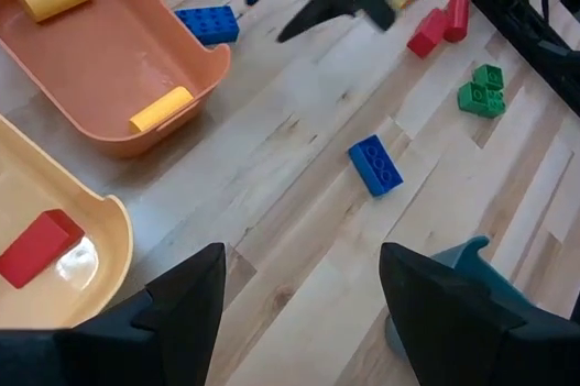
Suppose a sheet of paper hides the photo's right half. Would most of the blue block at x=381, y=176 be hidden?
A. no
B. yes
B
To centre the blue block at x=381, y=176 in the photo, should the blue block at x=381, y=176 be slid right or left, as seen from the camera?
A. right
B. left
B
